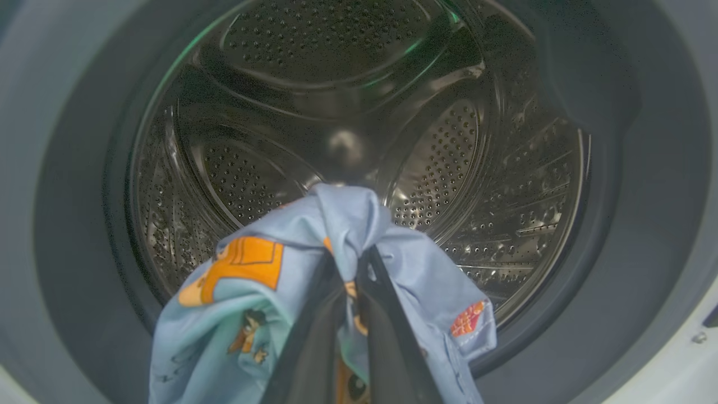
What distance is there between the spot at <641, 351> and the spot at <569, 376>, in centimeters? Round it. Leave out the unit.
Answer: 5
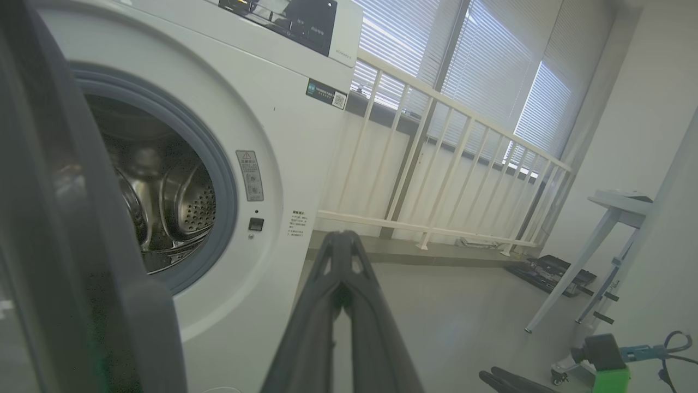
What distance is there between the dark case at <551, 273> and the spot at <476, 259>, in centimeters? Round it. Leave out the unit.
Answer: 59
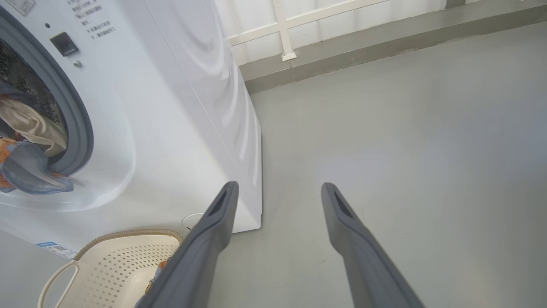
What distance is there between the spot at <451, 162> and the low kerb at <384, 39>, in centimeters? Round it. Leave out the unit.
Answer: 68
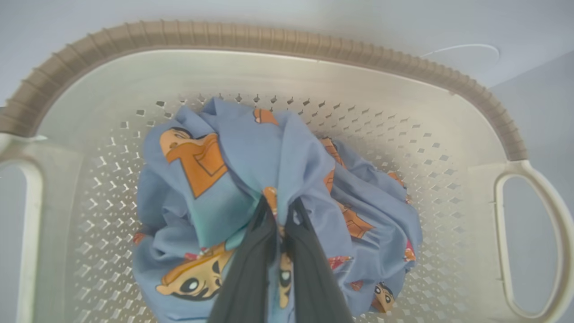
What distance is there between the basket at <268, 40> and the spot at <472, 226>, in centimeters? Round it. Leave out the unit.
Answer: 20
